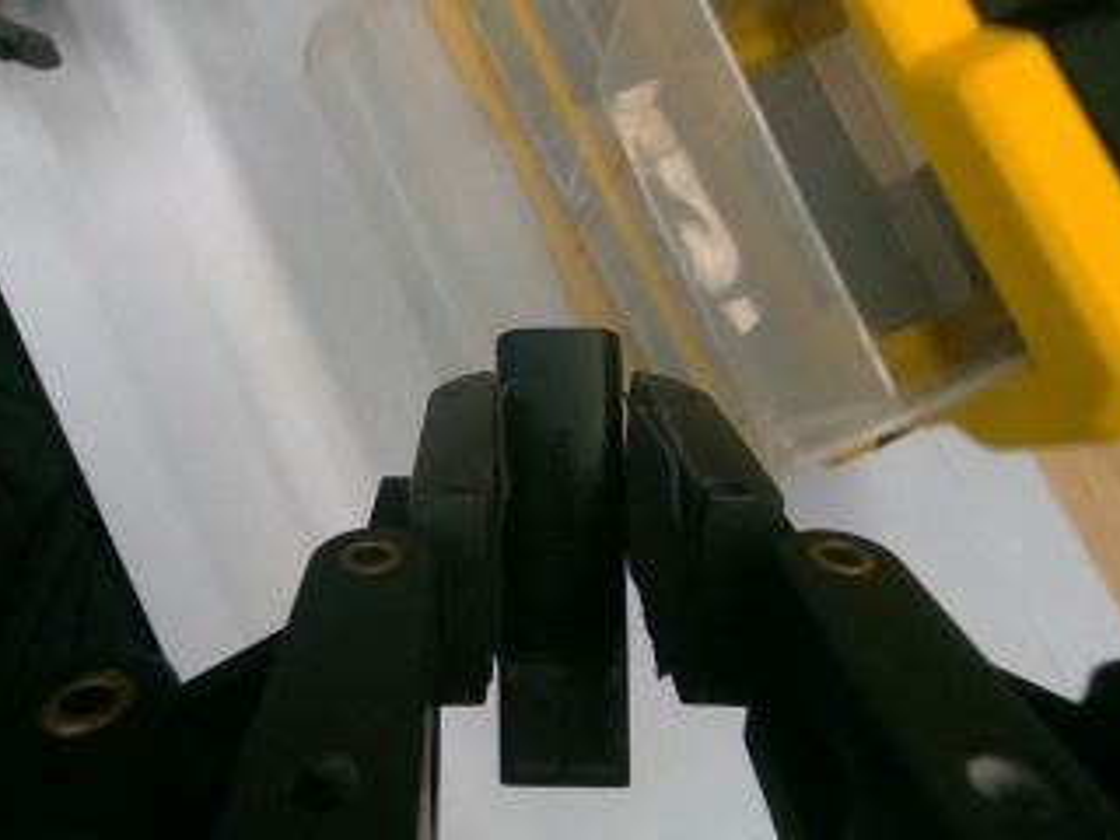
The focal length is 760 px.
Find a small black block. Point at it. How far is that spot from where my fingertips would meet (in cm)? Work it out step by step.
Where the fingertips would meet: pixel (562, 464), depth ≈ 11.2 cm
Small black block: pixel (561, 526), depth ≈ 9.7 cm
Forward = object depth - fingertip depth = 9.7 - 11.2 = -1.5 cm
Right of the fingertips ≈ -0.1 cm
Down from the fingertips ≈ 0.7 cm
Total distance = sqrt(forward^2 + right^2 + down^2) = sqrt((-1.5)^2 + (-0.1)^2 + 0.7^2) = 1.7 cm
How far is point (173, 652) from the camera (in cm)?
41.2
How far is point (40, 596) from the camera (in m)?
0.492
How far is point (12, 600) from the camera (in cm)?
48.6
